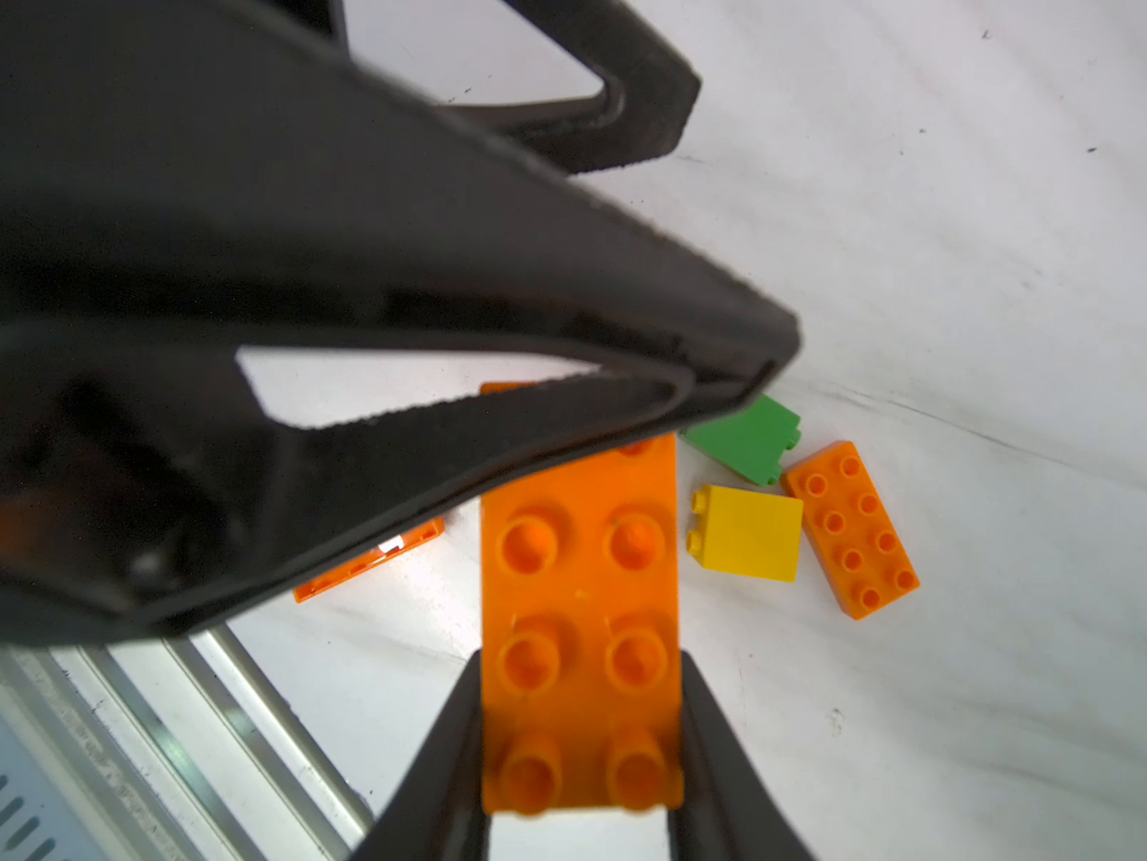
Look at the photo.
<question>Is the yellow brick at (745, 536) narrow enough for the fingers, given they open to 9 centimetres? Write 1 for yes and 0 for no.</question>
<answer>1</answer>
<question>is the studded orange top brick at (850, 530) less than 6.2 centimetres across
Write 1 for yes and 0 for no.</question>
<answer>1</answer>
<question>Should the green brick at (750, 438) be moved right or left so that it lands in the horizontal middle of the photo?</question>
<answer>Left</answer>
